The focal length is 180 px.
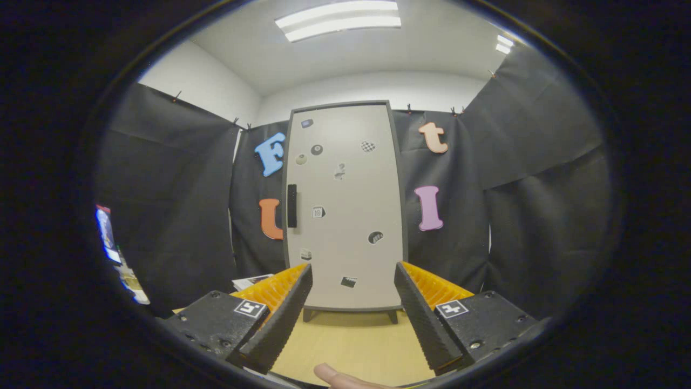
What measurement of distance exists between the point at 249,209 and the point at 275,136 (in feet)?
2.35

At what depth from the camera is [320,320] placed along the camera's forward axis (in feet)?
1.83

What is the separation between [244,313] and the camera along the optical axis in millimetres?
60

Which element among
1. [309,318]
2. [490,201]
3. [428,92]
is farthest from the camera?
[428,92]

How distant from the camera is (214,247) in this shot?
95.3 cm

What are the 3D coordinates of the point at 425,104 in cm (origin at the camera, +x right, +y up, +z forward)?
(80.3, 119.9, 150.3)

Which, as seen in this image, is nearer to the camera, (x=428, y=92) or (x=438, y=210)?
(x=438, y=210)

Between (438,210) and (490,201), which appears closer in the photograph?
(490,201)

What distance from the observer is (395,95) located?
1596 millimetres

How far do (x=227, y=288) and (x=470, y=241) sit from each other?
1.87 meters

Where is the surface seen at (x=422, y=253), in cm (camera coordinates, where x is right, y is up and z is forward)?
(51.7, -42.4, 114.8)

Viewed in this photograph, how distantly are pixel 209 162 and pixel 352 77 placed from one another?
2.01 metres

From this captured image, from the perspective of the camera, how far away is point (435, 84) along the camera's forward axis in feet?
4.86

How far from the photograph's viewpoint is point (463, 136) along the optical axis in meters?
1.07

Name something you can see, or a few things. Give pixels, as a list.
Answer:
- light wooden table [351, 345]

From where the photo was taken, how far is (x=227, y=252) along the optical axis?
3.475 feet

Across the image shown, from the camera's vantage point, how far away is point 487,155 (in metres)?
0.85

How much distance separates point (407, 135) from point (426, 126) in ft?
0.62
